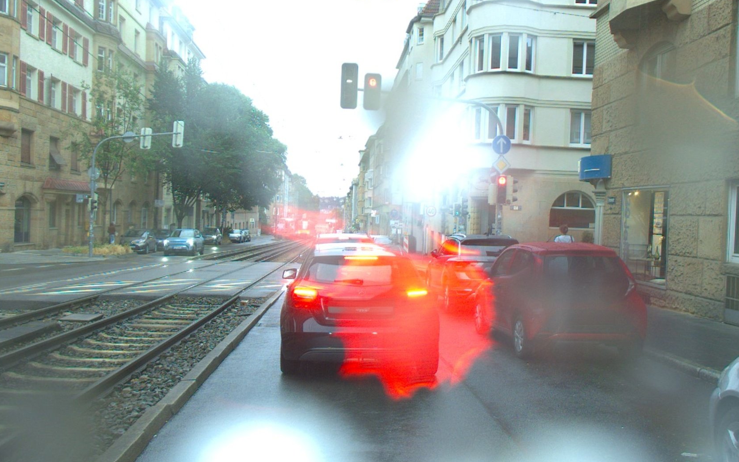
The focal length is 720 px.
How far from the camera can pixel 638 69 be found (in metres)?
16.8

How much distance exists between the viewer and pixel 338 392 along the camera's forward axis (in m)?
7.41

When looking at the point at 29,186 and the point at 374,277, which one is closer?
the point at 374,277

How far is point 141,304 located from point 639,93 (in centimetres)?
1222

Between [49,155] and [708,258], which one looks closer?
[708,258]

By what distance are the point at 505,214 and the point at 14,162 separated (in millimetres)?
24386

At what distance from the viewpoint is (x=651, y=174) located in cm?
1597

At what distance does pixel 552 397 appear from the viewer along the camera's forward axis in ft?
29.5

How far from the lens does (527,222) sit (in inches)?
1364

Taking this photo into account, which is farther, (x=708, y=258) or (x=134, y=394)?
(x=708, y=258)

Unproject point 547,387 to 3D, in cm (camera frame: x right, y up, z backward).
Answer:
(223, -187, -904)

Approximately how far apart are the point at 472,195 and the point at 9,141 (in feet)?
75.2

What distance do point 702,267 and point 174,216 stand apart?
6399cm

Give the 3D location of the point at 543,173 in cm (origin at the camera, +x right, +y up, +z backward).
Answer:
(839, 263, -3468)

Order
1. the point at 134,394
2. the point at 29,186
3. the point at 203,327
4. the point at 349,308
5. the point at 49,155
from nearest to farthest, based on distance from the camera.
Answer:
the point at 134,394 → the point at 349,308 → the point at 203,327 → the point at 29,186 → the point at 49,155

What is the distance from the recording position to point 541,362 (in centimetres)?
894

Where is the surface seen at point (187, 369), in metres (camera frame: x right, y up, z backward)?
(-2.03, -1.48, -7.96)

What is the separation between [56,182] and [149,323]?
101 feet

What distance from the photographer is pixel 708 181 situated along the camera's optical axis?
13.5m

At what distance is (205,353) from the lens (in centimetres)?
879

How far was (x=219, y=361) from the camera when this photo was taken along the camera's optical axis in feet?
26.7

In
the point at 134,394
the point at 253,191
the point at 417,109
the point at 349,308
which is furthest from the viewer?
the point at 253,191

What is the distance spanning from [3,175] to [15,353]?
97.3ft
